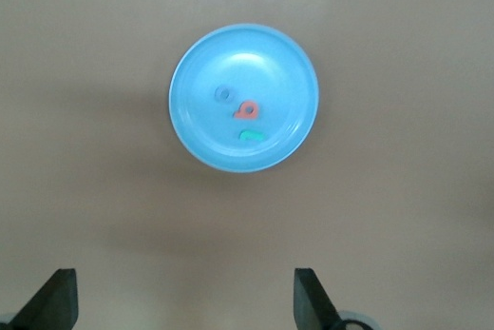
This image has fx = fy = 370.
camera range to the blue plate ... 505 mm
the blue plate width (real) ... 197 mm
